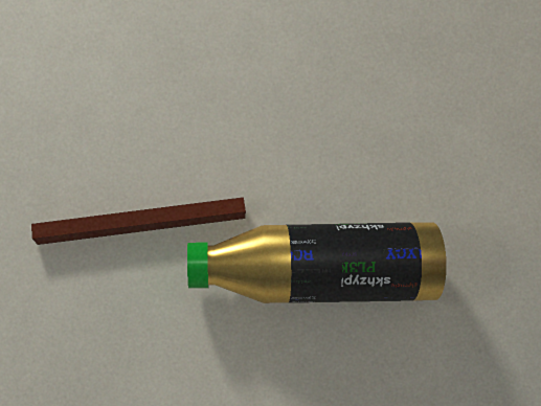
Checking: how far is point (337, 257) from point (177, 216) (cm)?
11.6
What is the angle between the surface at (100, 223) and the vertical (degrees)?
89
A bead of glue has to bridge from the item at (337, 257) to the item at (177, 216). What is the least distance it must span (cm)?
1.9
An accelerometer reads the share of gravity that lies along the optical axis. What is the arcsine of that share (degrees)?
68
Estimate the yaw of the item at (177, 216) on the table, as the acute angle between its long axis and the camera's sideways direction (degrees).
9
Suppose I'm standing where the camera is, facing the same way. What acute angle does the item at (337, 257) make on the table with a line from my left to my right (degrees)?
3
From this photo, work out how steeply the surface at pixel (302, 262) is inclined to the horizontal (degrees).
14
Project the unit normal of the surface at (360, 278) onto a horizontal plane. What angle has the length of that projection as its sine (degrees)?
39
